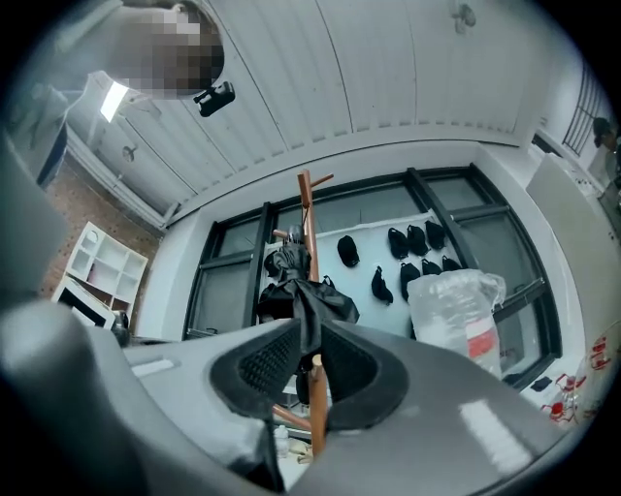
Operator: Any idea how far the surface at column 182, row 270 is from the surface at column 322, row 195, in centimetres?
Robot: They're about 180.8 centimetres apart.
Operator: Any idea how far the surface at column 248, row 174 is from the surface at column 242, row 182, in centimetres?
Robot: They're about 12.1 centimetres apart.
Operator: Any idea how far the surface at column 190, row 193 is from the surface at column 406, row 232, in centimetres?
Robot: They're about 275.7 centimetres apart.
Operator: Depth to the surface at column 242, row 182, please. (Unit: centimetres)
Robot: Around 154.5 centimetres.
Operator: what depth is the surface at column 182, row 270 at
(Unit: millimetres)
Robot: I'd estimate 1348 millimetres.
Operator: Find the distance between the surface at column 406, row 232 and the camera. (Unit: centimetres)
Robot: 107.8 centimetres or so.
